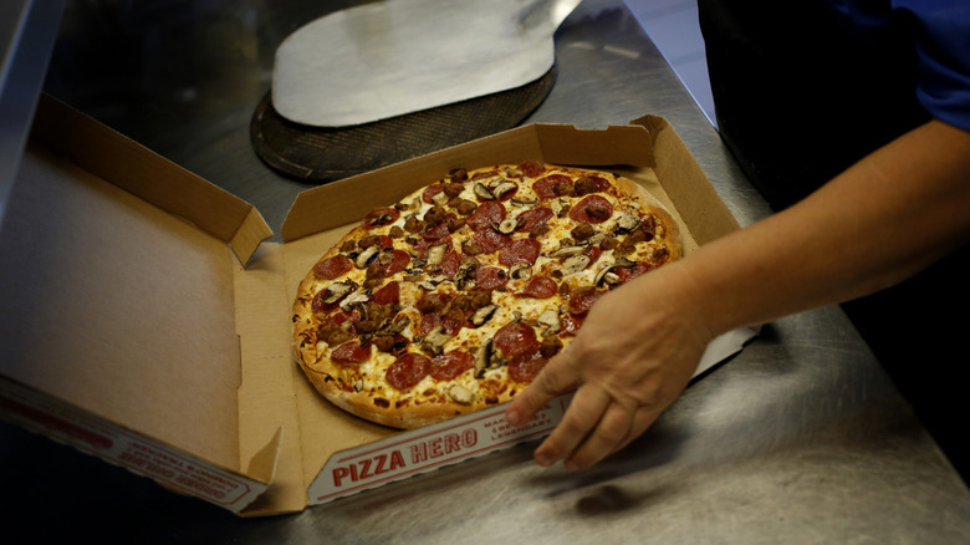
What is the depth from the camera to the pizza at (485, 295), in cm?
70.5
